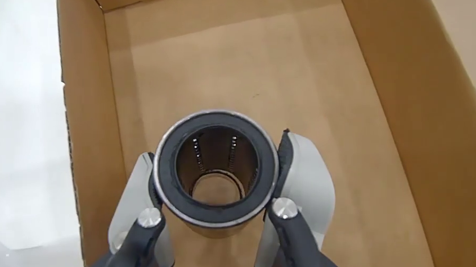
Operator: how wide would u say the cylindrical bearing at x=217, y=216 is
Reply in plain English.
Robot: I'd say 5.3 cm.
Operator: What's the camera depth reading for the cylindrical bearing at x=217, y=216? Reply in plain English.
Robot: Depth: 10.1 cm.
